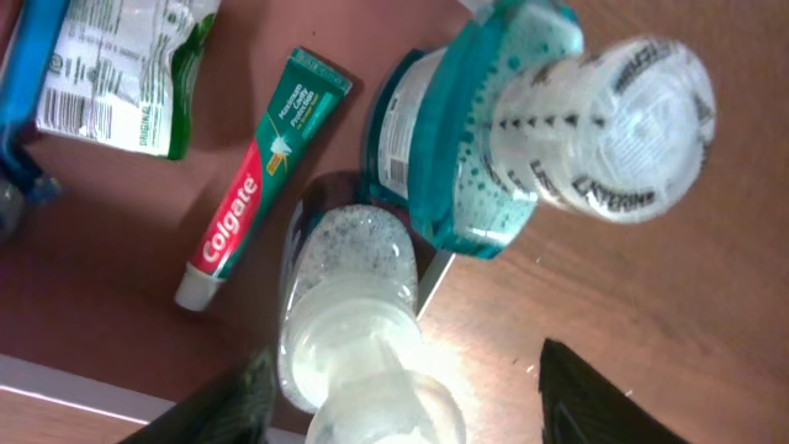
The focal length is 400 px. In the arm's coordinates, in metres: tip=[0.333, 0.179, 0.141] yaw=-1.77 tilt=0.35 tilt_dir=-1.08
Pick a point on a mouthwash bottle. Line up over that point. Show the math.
Mouthwash bottle: at (428, 173)
Where the gripper would land: (367, 321)
Gap right in the picture ≈ 0.018 m
Gap up in the picture ≈ 0.044 m
Picture right, in the arm's axes = (cos(yaw), sin(yaw)) = (cos(-1.77), sin(-1.77)) = (-0.198, -0.980)
Picture up, in the arm's axes = (-sin(yaw), cos(yaw)) = (0.980, -0.198)
Move = gap right × picture right + gap up × picture up = 0.018 × (-0.198, -0.980) + 0.044 × (0.980, -0.198) = (0.040, -0.026) m
Target = tip + move = (0.333, 0.179) + (0.040, -0.026) = (0.373, 0.153) m
Distance to move = √(0.040² + (-0.026)²) = 0.048 m
Lined up already (within 0.02 m)? 0.048 ≥ 0.02, so no
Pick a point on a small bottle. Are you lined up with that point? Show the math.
Small bottle: at (351, 244)
Where the gripper would land: (367, 321)
Gap right in the picture ≈ 0.001 m
Gap up in the picture ≈ 0.016 m
Picture right, in the arm's axes = (cos(yaw), sin(yaw)) = (cos(-1.77), sin(-1.77)) = (-0.198, -0.980)
Picture up, in the arm's axes = (-sin(yaw), cos(yaw)) = (0.980, -0.198)
Move = gap right × picture right + gap up × picture up = 0.001 × (-0.198, -0.980) + 0.016 × (0.980, -0.198) = (0.015, -0.004) m
Target = tip + move = (0.333, 0.179) + (0.015, -0.004) = (0.348, 0.175) m
Distance to move = √(0.015² + (-0.004)²) = 0.016 m
Lined up (within 0.02 m)? 0.016 < 0.02, so yes
